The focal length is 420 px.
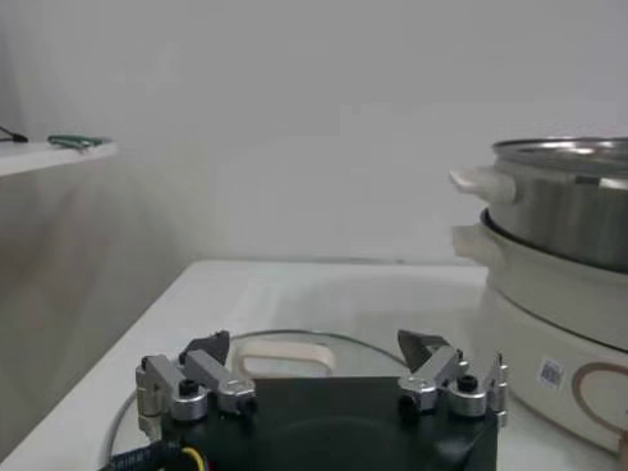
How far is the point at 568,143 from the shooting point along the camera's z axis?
1.612 feet

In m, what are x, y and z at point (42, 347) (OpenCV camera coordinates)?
(-0.565, 0.233, 0.837)

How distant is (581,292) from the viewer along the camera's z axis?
313 millimetres

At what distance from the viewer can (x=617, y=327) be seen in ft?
0.984

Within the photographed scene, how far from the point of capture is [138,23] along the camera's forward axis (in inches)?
25.67

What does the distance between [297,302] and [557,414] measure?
33.5 cm

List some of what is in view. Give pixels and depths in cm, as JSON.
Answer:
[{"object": "steamer", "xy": [596, 218], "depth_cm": 29.8}]

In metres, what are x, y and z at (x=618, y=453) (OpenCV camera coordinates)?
(0.221, 0.159, 0.316)

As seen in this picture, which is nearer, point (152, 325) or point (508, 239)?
point (508, 239)

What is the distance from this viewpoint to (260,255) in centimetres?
75.4

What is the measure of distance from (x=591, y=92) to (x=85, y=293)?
3.034 feet

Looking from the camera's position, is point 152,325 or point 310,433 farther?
point 152,325

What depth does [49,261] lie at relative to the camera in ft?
2.561

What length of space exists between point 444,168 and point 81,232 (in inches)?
25.75

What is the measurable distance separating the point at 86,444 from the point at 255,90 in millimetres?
536

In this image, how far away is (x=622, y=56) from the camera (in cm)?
62.4

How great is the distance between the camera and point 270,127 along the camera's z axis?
68.7 centimetres

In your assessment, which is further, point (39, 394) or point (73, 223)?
point (39, 394)
